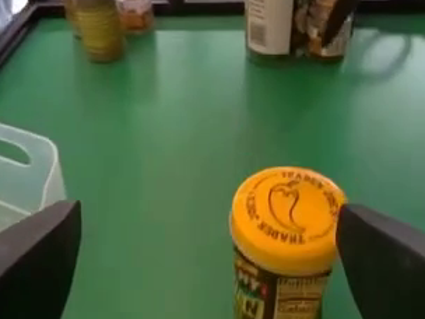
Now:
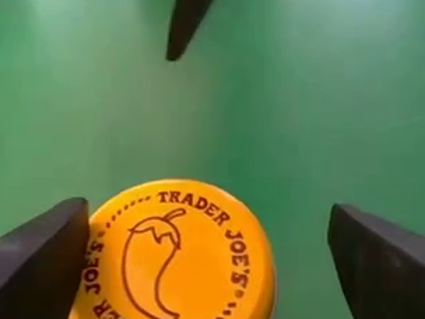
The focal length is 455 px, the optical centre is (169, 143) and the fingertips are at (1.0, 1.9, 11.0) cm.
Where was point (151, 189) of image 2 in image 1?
[278, 170]
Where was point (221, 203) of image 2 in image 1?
[318, 178]
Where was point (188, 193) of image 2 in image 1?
[298, 173]
